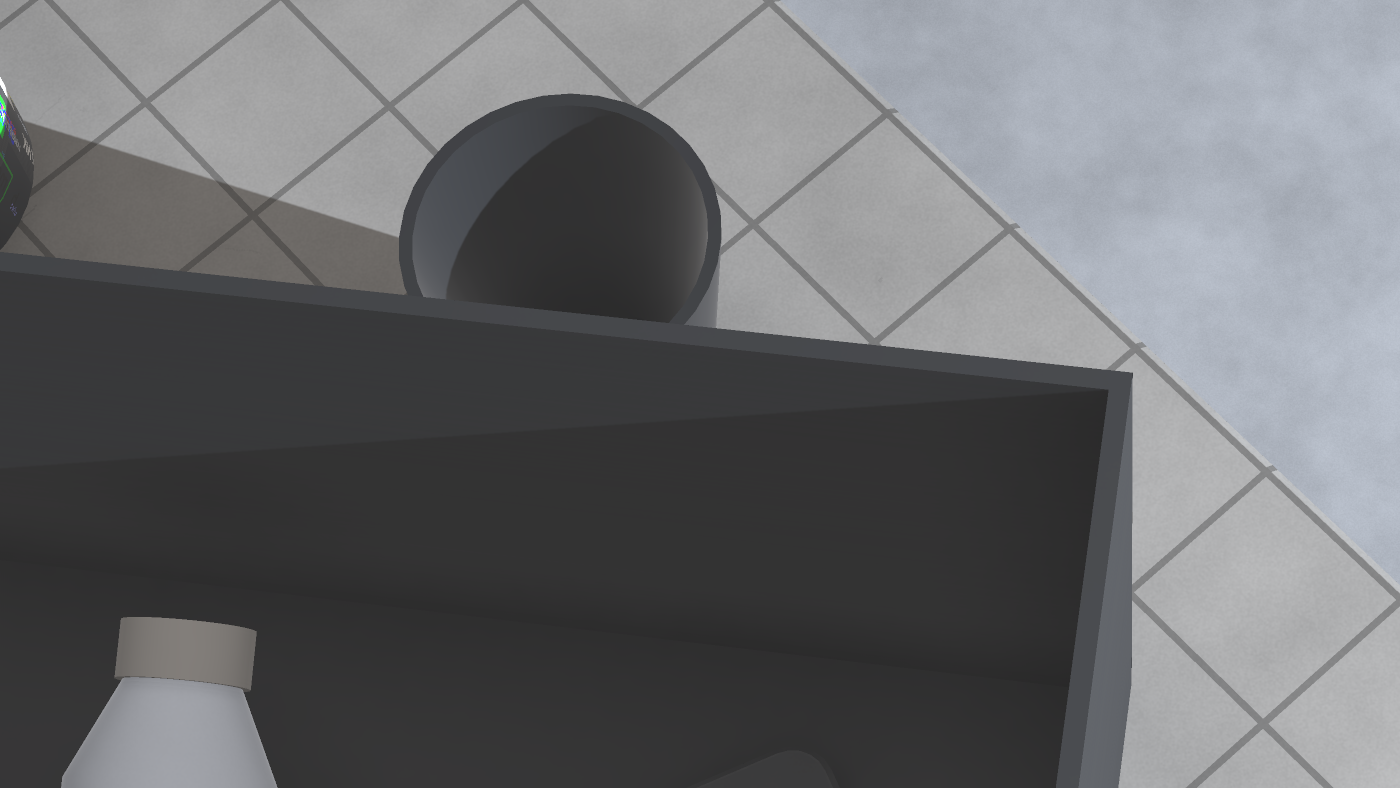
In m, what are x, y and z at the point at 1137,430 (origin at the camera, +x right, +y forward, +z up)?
(0.103, 0.936, -0.009)

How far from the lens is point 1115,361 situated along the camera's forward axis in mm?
944

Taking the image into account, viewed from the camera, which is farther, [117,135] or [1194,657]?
[117,135]

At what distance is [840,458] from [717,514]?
0.157ft

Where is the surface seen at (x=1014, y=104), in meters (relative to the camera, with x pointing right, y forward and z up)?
(0.158, 1.993, 0.145)

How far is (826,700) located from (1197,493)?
0.100 m

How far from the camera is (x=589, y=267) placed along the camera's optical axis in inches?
37.03

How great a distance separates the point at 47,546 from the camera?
933 mm

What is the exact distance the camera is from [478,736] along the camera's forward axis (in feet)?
3.009

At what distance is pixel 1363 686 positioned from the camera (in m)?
0.905

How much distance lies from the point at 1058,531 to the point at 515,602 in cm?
15.0

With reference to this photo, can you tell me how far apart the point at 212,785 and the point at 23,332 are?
0.108 meters

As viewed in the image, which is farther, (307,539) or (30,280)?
(307,539)

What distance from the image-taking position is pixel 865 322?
955mm

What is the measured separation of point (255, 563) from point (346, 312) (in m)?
0.154

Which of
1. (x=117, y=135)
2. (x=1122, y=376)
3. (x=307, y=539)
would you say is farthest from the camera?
(x=117, y=135)

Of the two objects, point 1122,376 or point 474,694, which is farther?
point 474,694

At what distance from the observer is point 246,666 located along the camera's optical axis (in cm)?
87.1

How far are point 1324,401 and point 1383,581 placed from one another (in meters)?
1.006

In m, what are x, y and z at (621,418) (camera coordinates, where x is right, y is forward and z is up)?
(-0.016, 0.807, -0.005)

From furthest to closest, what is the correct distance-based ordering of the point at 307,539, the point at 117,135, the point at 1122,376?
the point at 117,135 > the point at 307,539 > the point at 1122,376

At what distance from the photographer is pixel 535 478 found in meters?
0.844

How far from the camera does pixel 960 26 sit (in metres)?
2.014
